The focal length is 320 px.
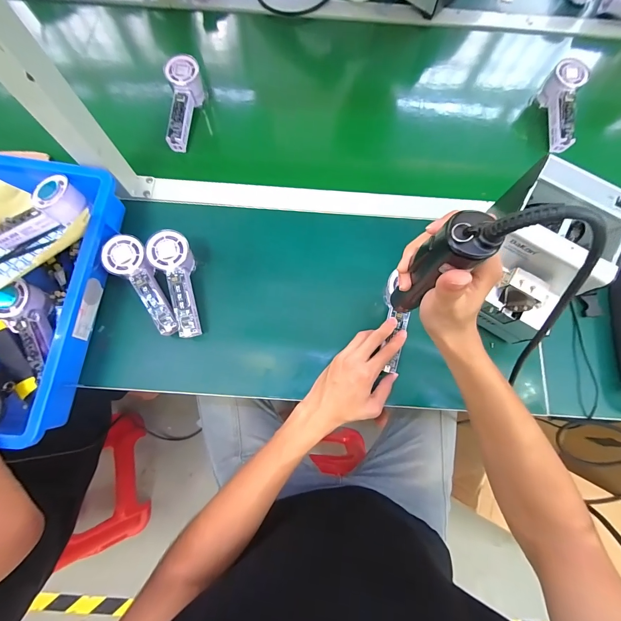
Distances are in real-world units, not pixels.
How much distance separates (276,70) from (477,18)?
1.945ft

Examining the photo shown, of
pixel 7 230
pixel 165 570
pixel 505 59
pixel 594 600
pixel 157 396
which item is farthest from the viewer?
pixel 157 396

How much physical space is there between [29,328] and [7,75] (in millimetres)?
285

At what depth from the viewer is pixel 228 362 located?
1.637 ft

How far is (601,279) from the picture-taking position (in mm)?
357

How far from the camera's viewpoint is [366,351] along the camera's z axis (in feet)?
1.318

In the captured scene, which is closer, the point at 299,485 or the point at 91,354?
the point at 91,354

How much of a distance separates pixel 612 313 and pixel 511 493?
366 mm

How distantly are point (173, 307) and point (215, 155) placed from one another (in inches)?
31.84

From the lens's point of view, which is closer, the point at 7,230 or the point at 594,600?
the point at 594,600

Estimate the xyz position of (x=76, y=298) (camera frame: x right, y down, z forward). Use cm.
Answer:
(-29.9, -1.6, 40.4)

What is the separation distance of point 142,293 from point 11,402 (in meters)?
0.219

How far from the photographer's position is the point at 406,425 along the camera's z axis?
638mm

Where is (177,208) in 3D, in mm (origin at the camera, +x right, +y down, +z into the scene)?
(-221, -170, 526)

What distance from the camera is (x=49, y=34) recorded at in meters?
0.764

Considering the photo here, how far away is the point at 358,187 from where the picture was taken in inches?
51.82

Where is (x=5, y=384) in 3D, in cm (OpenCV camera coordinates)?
(-39.3, 9.6, 40.8)

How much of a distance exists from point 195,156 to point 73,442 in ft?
2.735

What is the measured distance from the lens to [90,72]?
0.892m

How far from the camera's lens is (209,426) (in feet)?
2.043

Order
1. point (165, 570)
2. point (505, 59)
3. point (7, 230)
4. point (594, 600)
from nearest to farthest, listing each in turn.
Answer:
1. point (594, 600)
2. point (165, 570)
3. point (7, 230)
4. point (505, 59)

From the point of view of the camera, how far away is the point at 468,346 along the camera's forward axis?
30.1 cm
